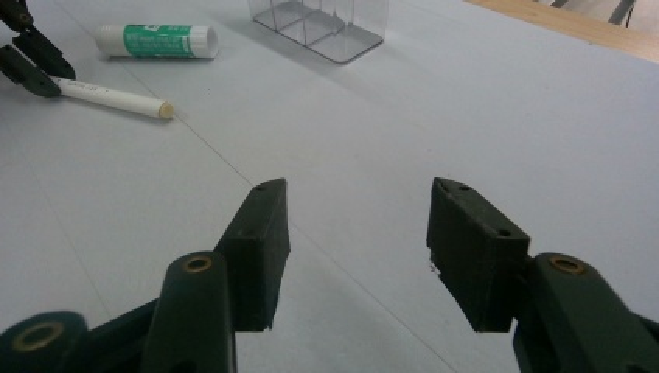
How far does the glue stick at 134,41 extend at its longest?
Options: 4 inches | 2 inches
4 inches
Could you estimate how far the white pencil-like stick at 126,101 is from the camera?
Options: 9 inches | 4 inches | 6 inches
9 inches
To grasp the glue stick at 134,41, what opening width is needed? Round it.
1 inch
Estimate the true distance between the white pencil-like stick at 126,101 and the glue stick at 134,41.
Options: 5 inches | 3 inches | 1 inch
3 inches
